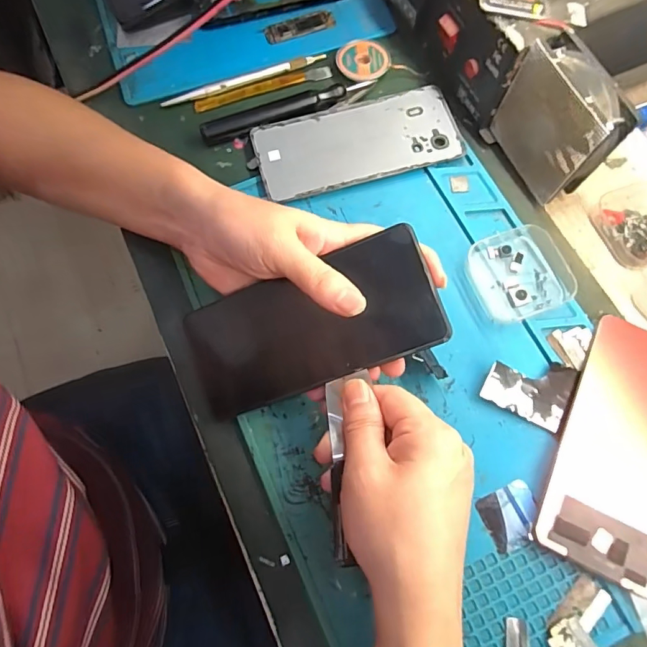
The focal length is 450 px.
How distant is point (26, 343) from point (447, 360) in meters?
1.164

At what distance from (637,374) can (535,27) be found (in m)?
0.241

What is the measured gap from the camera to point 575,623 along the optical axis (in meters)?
0.265

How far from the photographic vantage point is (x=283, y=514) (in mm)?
286

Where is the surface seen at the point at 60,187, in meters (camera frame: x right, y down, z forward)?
(-0.187, -0.097, 0.322)

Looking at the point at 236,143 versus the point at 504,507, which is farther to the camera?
the point at 236,143

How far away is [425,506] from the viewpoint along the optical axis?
0.216 metres

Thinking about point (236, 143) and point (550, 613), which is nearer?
point (550, 613)

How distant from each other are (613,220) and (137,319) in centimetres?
106.8

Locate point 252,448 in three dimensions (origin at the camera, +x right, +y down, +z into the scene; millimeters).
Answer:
(-47, 82, 299)

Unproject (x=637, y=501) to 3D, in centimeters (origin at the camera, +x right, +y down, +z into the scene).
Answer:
(18.9, 10.8, 27.6)

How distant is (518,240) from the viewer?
33.7 cm

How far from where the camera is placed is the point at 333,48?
16.08 inches

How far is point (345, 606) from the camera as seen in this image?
269 millimetres

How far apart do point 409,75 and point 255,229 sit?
236 millimetres

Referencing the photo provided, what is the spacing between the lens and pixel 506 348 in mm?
318

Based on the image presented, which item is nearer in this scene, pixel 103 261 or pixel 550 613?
pixel 550 613

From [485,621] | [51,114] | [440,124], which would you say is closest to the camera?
[485,621]

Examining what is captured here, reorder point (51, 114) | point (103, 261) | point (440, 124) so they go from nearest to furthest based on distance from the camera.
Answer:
point (51, 114)
point (440, 124)
point (103, 261)

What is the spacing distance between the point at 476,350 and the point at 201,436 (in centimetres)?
19.8

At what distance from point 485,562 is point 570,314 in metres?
0.175

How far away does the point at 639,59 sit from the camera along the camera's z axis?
1.262 ft

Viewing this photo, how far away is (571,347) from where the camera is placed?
0.317 meters
